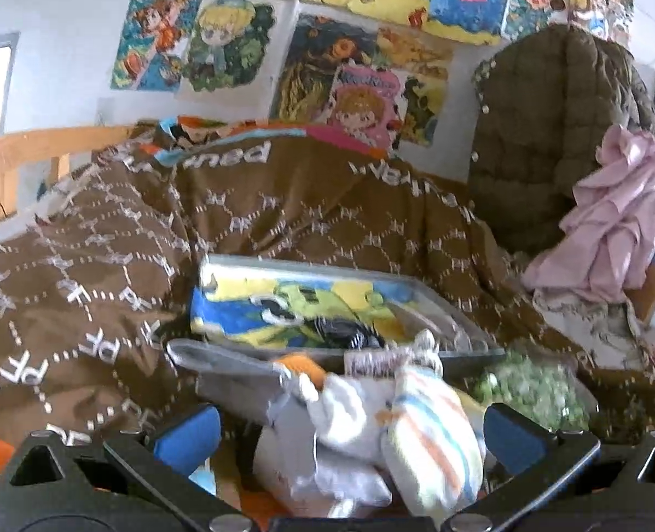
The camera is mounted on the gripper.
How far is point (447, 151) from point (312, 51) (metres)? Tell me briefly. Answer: 0.550 m
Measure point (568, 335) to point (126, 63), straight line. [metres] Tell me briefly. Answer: Around 1.417 m.
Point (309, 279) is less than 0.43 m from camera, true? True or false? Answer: False
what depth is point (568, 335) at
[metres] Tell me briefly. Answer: Looks like 0.563 m.
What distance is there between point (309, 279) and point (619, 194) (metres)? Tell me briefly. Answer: 0.600 m
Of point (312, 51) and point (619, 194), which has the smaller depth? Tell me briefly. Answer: Going with point (619, 194).
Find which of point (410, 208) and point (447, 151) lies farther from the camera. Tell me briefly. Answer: Looks like point (447, 151).
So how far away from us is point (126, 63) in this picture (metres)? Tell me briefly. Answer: Close to 1.114 m.
